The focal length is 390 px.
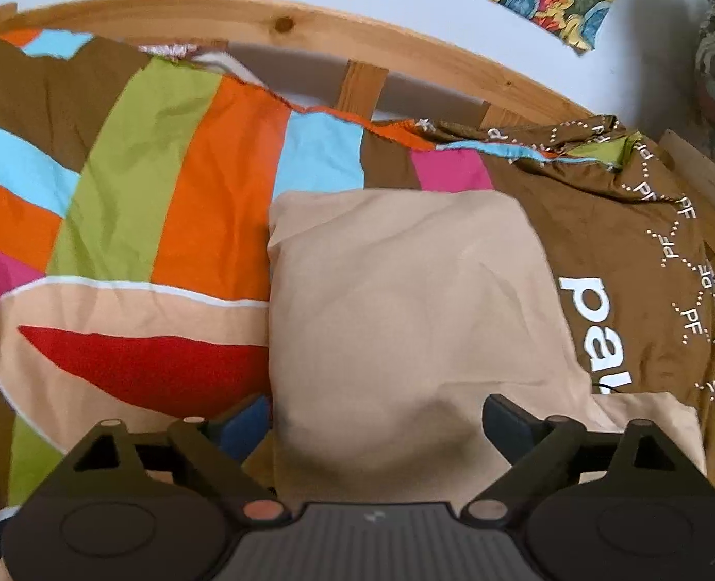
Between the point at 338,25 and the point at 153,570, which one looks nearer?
the point at 153,570

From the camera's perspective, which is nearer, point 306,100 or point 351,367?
point 351,367

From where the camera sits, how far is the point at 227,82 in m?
0.330

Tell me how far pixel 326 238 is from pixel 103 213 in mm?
182

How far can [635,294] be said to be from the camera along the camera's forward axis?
1.180 feet

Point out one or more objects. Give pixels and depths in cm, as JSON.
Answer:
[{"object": "beige garment", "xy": [403, 310], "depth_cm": 18.5}]

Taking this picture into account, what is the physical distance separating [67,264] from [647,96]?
868 millimetres

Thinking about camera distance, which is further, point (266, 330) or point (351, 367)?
point (266, 330)

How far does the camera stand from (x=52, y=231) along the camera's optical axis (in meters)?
0.207

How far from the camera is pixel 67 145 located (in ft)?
0.733

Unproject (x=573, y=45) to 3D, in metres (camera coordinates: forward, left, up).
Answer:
(0.448, -0.335, 0.397)

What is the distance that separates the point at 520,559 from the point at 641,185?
51.7 cm

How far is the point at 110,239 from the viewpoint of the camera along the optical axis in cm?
24.3

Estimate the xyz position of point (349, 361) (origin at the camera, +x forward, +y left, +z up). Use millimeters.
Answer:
(170, 4, -31)

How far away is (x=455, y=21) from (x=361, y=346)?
490 mm

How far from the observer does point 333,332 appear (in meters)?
0.177

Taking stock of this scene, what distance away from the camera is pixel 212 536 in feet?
0.161

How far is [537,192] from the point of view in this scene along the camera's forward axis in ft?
1.404
